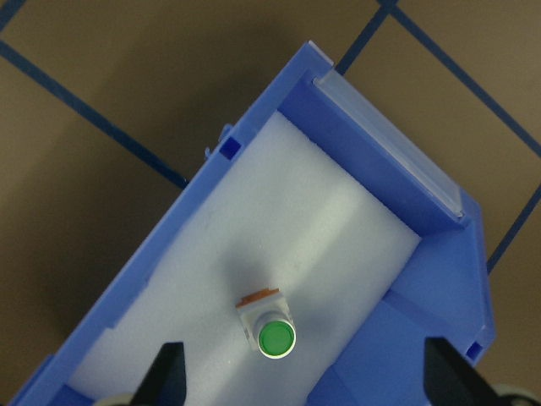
Question: Give me the direct distance from the blue bin near x=372, y=168 to the button near x=275, y=335. Use centimeters. Answer in JSON.
Answer: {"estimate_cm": 15.5}

Question: I want to know how far the blue bin near x=372, y=168 is from the camera. Use centimeters. Answer in JSON.
Answer: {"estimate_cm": 32.6}

Question: How far is it from point x=164, y=311 over to point x=398, y=183 (centimeters)? Answer in JSON.
Answer: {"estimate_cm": 22.3}

